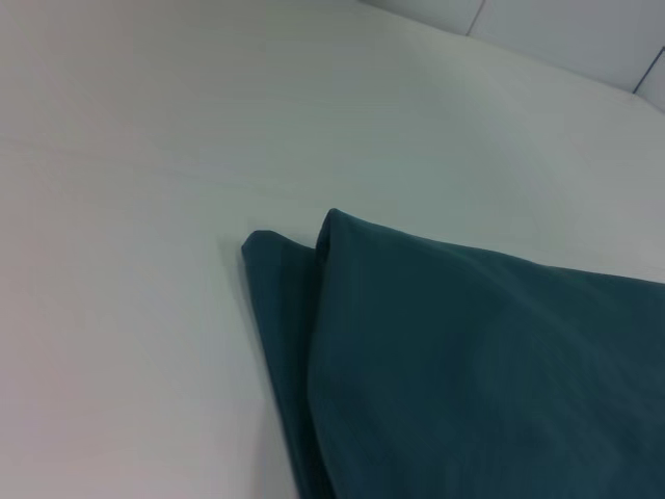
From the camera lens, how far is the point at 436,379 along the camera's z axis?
0.971ft

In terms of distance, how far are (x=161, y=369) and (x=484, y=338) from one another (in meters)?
0.170

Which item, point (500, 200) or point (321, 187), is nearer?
point (321, 187)

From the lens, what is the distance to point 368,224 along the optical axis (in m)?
0.387

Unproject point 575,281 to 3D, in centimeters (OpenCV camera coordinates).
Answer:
(17.3, 1.9, 44.3)

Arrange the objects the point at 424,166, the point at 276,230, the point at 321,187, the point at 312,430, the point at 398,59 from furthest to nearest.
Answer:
the point at 398,59 > the point at 424,166 > the point at 321,187 > the point at 276,230 > the point at 312,430

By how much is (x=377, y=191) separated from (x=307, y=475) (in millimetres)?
249

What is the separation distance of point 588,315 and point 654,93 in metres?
0.889

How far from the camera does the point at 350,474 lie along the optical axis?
0.789ft

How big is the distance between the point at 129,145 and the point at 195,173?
4.2 cm

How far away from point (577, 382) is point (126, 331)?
0.233 meters

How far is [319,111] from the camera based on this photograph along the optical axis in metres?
0.526

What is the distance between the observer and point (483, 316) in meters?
0.350

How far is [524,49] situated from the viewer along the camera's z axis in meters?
1.035

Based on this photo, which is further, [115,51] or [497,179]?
[497,179]

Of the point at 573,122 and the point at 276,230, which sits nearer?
the point at 276,230

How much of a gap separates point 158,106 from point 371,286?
202 millimetres

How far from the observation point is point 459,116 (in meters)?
0.657

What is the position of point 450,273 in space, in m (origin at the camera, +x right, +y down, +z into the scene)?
(0.074, 0.012, 0.374)

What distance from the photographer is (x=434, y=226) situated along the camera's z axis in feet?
1.438

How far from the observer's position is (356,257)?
0.352m

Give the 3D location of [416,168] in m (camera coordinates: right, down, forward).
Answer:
(0.072, -0.068, 0.506)

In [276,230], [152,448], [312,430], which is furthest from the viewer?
[276,230]
